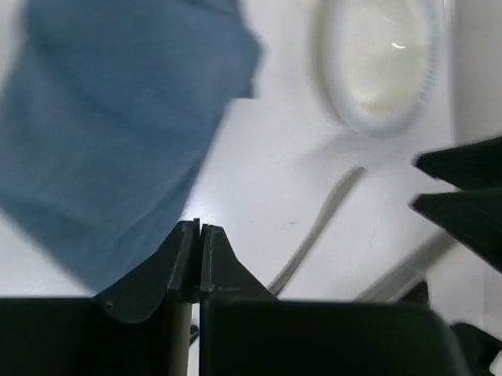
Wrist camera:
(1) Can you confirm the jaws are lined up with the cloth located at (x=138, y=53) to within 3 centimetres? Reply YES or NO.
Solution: NO
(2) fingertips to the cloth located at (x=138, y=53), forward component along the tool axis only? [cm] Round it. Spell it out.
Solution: nineteen centimetres
